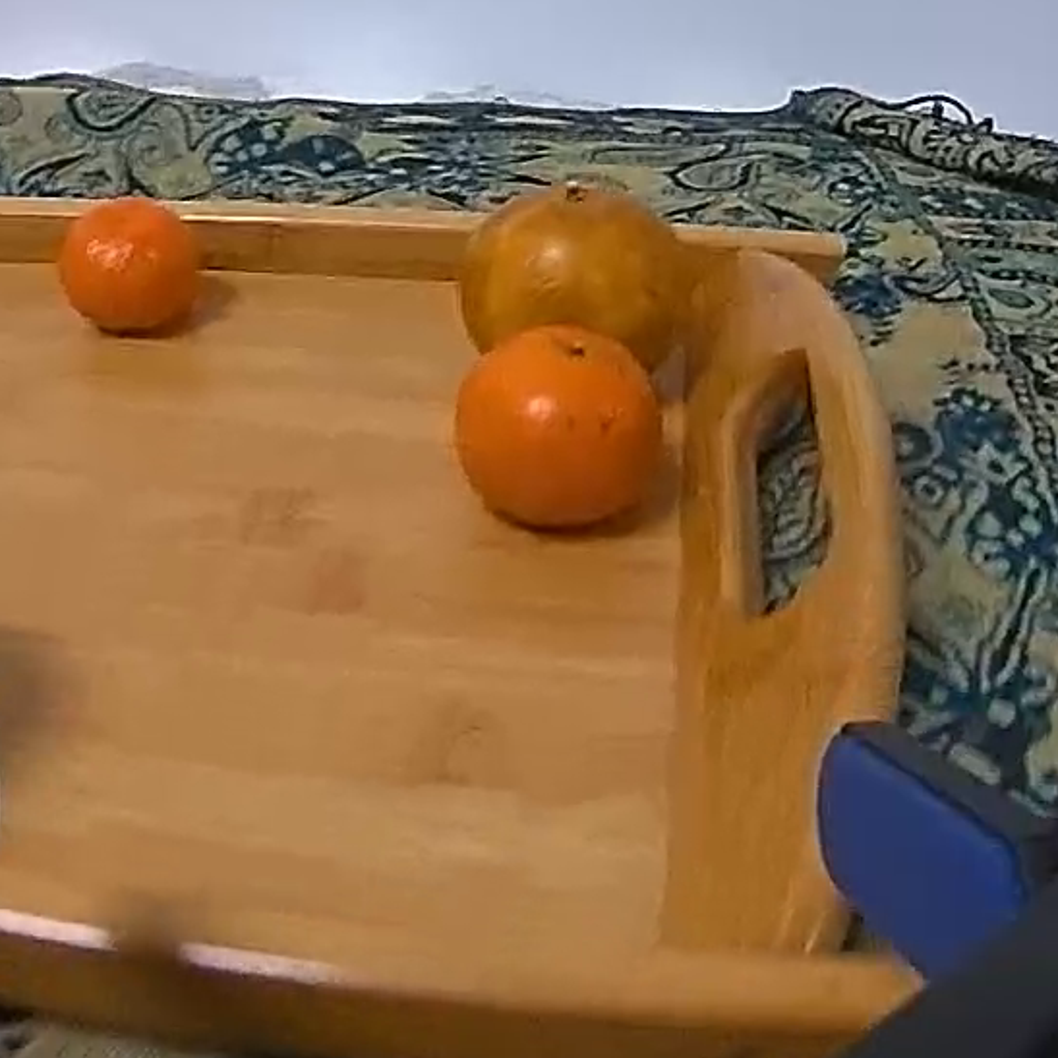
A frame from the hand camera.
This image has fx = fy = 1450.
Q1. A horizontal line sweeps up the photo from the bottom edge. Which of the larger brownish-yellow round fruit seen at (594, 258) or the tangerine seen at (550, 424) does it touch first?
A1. the tangerine

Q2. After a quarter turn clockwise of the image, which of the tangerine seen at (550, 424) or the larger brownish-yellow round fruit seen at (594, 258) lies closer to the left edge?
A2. the tangerine

